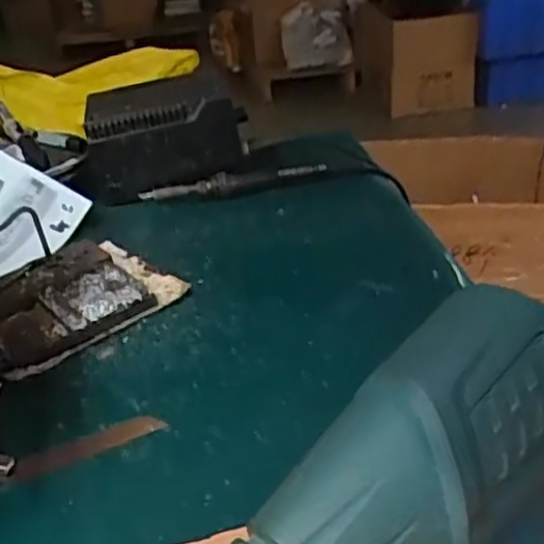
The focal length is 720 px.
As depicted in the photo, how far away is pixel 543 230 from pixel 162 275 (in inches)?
33.91

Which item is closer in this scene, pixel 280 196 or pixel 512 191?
pixel 280 196

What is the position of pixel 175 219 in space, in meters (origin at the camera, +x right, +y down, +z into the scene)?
(-0.089, -0.049, 0.670)

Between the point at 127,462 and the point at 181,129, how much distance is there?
38.0 cm

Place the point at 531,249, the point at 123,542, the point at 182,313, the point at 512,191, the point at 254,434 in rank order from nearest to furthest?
the point at 123,542 < the point at 254,434 < the point at 182,313 < the point at 531,249 < the point at 512,191

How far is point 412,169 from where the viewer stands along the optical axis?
1510 millimetres

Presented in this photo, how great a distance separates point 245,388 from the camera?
0.449m

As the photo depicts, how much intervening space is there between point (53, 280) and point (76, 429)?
0.156 meters

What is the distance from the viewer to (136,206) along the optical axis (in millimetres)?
702

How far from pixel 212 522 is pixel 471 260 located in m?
0.976

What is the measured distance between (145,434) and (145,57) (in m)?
0.977

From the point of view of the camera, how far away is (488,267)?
4.063 ft

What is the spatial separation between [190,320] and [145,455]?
0.445ft

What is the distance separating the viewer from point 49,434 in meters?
0.424

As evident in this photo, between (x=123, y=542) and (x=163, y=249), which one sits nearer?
(x=123, y=542)

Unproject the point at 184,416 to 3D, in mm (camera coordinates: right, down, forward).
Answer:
(-52, 86, 428)

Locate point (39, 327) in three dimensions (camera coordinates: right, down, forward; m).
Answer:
(-0.163, 0.039, 0.506)

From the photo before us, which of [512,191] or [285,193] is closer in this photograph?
[285,193]

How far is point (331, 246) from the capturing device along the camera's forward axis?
0.608m

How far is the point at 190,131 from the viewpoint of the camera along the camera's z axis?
69.7 centimetres

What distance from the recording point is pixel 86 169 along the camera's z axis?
0.697 metres

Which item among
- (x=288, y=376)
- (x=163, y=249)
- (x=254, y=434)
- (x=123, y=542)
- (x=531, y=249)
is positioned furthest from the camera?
(x=531, y=249)

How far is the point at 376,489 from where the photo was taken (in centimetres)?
14.0
